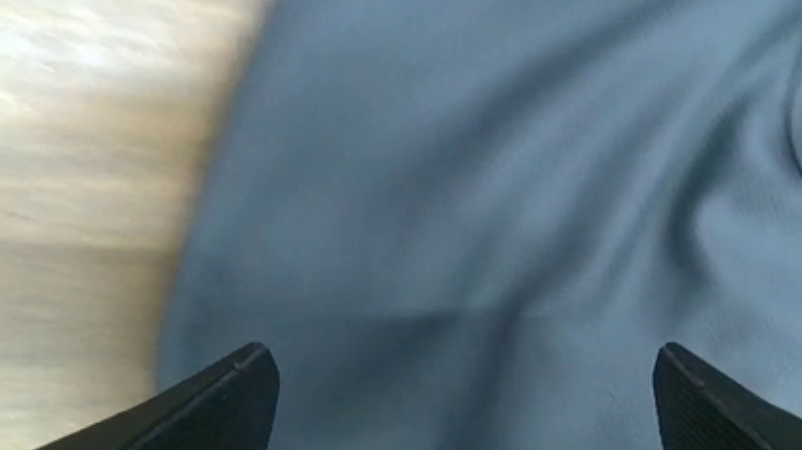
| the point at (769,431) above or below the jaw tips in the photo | Below |
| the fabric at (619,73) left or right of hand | Right |
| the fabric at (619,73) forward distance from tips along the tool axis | 2.3 in |
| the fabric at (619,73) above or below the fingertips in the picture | Above |
